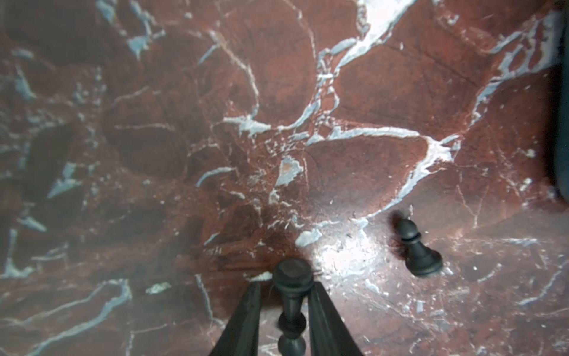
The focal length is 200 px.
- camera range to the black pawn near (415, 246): 9.4 centimeters
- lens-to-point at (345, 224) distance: 9.7 centimeters
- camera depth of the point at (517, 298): 11.5 centimeters
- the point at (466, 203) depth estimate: 10.2 centimeters
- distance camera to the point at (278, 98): 8.5 centimeters
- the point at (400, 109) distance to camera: 9.2 centimeters
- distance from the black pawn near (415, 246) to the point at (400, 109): 6.0 centimeters
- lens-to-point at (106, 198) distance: 8.4 centimeters
